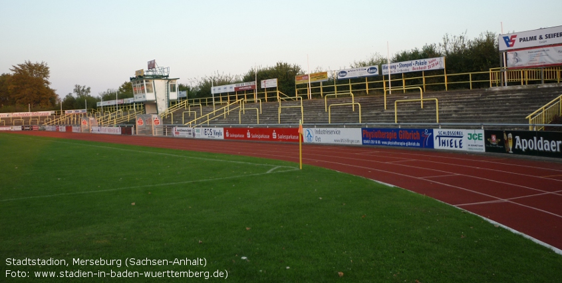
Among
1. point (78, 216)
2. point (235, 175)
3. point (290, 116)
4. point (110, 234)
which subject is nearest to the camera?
point (110, 234)

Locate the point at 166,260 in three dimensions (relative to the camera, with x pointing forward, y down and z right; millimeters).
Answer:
(5863, 1617, -1562)

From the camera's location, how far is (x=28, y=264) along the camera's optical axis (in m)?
5.64

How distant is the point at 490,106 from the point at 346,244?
2321cm

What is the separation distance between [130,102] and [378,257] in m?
69.6

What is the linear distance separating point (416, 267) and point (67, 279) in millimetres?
4300

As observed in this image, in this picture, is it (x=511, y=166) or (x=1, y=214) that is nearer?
(x=1, y=214)

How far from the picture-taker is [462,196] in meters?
10.9

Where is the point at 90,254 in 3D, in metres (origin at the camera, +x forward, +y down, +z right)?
(6.10, 1.60, -2.71)

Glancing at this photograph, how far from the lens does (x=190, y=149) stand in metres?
28.5

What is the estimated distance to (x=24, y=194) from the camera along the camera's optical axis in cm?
1147

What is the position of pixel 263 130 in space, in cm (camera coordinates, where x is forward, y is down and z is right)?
(3225, -85, -130)

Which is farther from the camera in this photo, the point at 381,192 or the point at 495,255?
the point at 381,192

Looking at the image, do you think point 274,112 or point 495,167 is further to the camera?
point 274,112

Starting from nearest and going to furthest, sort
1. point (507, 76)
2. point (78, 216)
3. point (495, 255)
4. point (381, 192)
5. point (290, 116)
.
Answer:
point (495, 255) < point (78, 216) < point (381, 192) < point (507, 76) < point (290, 116)

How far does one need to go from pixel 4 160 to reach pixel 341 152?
1684cm

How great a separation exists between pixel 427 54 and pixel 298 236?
43.5 m

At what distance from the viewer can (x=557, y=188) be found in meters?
11.7

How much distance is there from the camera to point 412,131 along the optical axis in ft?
74.5

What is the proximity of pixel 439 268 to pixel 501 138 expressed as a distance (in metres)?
15.0

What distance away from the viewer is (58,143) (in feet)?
113

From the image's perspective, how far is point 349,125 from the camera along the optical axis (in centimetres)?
2972

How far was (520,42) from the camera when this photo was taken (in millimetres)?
26094
